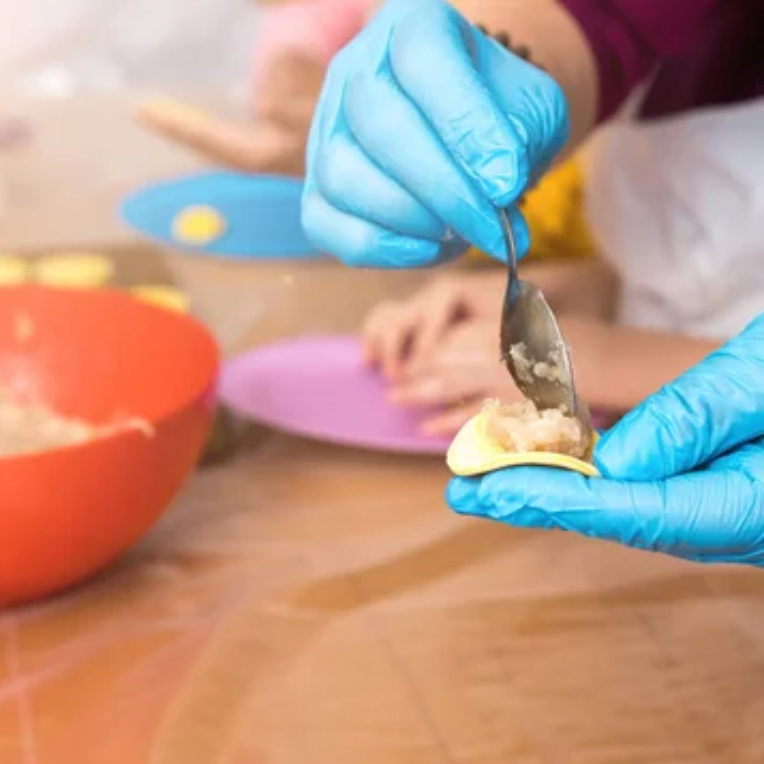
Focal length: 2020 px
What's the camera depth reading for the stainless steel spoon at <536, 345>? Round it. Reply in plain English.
Around 73 cm.
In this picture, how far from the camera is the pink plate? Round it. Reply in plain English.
97 cm, roughly.
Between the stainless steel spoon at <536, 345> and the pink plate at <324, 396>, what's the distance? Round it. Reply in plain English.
~26 cm
